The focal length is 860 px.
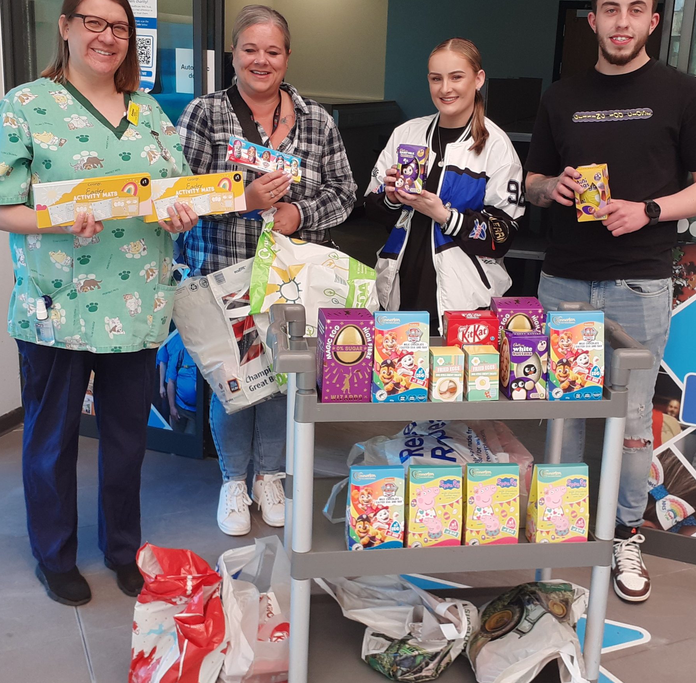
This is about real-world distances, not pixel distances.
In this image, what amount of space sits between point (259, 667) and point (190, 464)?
5.59 ft

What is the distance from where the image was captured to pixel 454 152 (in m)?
2.67

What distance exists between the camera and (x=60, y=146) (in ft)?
7.63

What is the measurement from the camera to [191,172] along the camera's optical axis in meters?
2.72

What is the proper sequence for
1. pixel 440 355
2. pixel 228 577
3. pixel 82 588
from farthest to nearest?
pixel 82 588 → pixel 228 577 → pixel 440 355

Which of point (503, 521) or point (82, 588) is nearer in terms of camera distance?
point (503, 521)

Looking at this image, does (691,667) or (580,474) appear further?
(691,667)

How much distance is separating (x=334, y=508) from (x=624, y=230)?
3.92 ft

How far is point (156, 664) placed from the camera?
210 centimetres

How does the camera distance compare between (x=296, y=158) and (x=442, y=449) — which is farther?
(x=296, y=158)

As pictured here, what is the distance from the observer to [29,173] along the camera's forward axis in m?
2.33

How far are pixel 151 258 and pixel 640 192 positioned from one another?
4.85 feet

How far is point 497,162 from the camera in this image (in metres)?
2.67

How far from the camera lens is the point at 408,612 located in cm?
225

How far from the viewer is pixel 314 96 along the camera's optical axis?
1284cm

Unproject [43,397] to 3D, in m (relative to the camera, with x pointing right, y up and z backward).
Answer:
(-0.90, -0.17, -2.55)

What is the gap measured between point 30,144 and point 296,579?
1335 millimetres

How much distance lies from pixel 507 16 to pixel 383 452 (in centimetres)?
920

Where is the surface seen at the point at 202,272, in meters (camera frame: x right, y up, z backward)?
(-0.50, 0.24, -2.99)

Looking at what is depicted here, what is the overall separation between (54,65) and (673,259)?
2.06 meters

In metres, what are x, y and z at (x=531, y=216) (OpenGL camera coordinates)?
(1.27, 0.86, -5.92)

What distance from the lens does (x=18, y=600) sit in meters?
2.71

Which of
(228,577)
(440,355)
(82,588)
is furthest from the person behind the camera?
(82,588)
